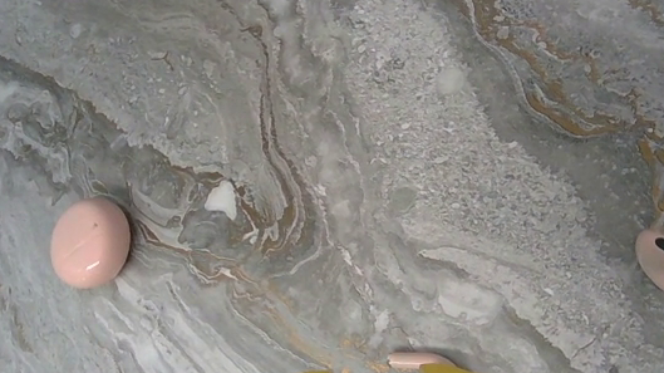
the pink case grasp width (metres): 0.046
the pink case @ [91, 243] to the white fleck @ [221, 200] dist (metres): 0.074
lens-to-white fleck distance (metres): 0.250
